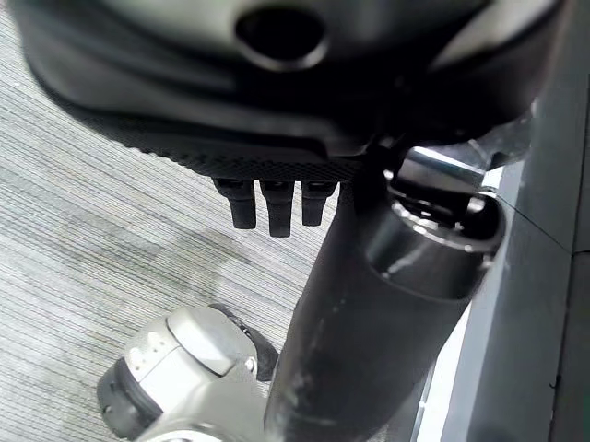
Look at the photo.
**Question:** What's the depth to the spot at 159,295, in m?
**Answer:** 0.495 meters

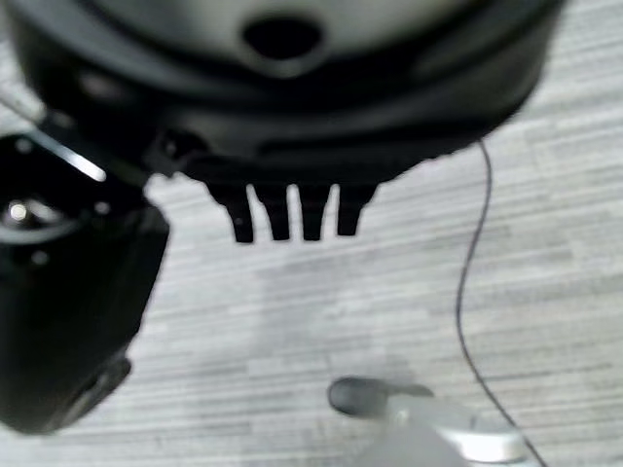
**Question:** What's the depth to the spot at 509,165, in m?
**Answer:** 0.622 meters

